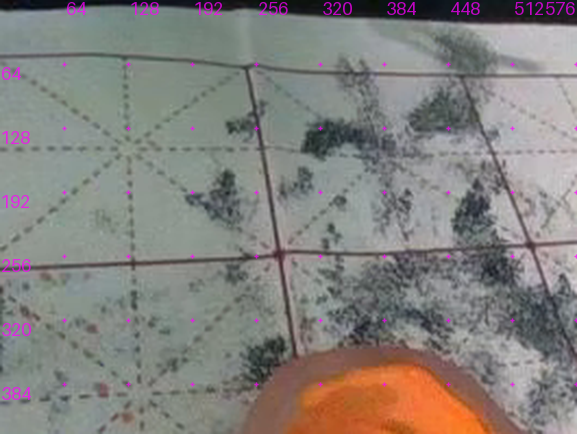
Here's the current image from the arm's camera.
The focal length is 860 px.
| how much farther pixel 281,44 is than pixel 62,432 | 5.0 in |
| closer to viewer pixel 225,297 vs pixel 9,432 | pixel 9,432 |
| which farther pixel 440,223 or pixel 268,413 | pixel 440,223 |
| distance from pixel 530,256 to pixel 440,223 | 1.4 in |
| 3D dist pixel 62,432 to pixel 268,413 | 2.3 in |
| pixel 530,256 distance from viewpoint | 12.6 in |
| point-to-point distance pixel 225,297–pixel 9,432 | 3.1 in |
